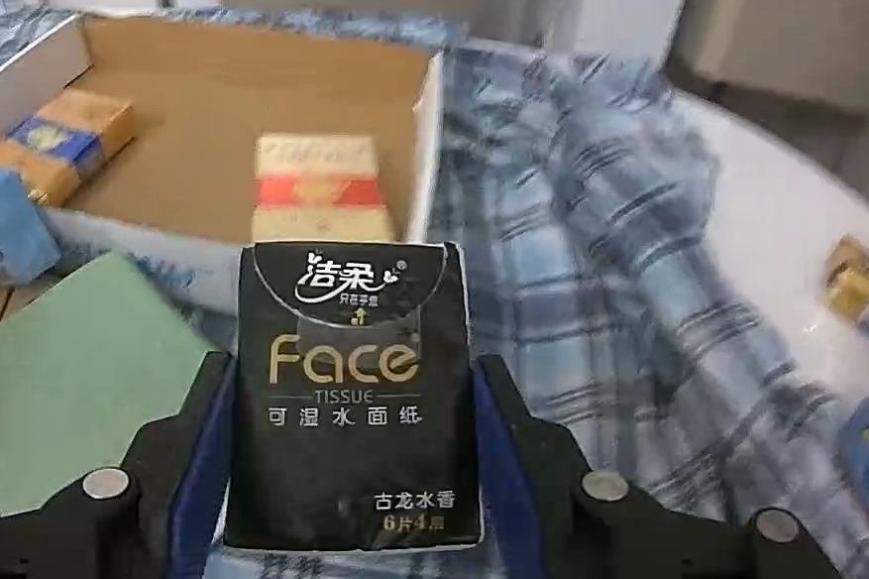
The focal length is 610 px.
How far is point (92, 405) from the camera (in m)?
0.18
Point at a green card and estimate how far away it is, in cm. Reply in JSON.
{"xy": [61, 373], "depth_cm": 18.0}
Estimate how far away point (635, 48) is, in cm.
125.2
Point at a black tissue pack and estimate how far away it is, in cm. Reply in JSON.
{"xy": [351, 394], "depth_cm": 10.8}
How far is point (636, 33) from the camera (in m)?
1.23
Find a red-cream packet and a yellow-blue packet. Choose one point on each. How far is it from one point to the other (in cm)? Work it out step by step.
Red-cream packet: at (316, 173), depth ~ 27.4 cm
Yellow-blue packet: at (61, 139), depth ~ 28.7 cm
Difference across the image ~ 13.4 cm
Depth difference = 28.7 - 27.4 = 1.3 cm
Total distance = sqrt(difference across the image**2 + depth difference**2) = sqrt(13.4**2 + 1.3**2) = 13.5 cm
